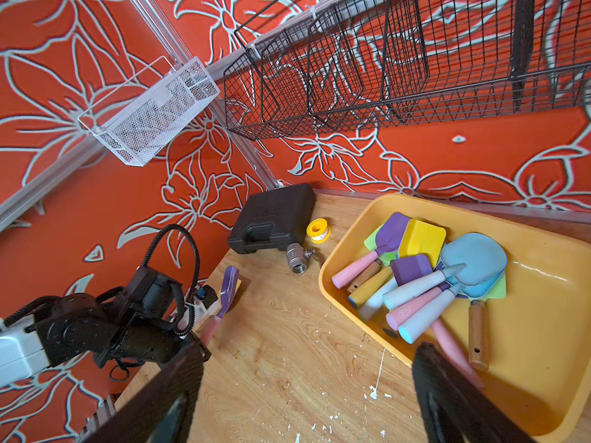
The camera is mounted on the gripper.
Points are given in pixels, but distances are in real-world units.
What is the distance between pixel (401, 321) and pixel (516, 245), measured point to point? 211 millimeters
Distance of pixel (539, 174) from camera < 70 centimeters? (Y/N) Y
